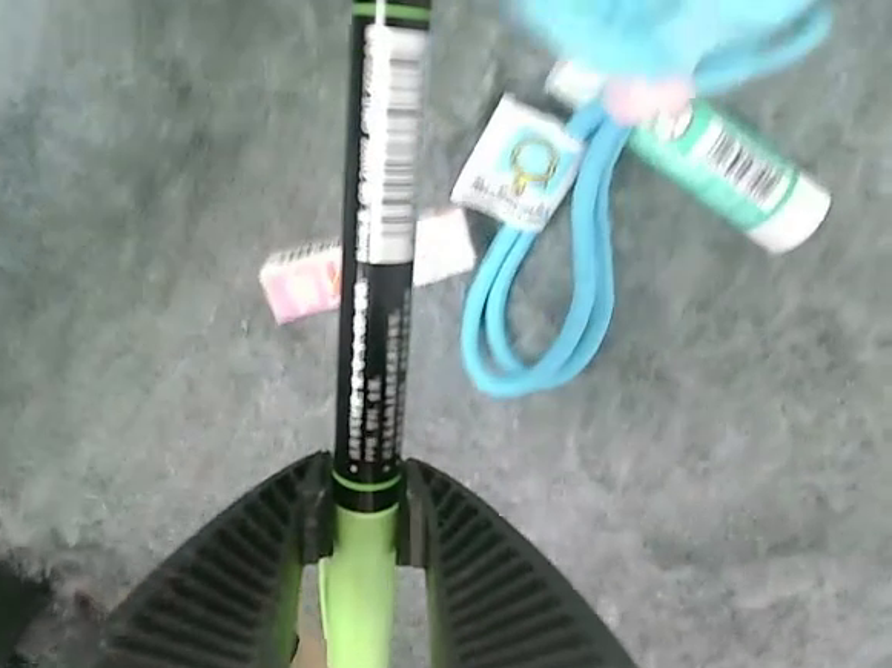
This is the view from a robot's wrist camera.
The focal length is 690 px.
**Question:** Determine whether the paper tag at pixel [518, 175] is wider than 4 centimeters. Write 1 for yes and 0 for no.
**Answer:** 0

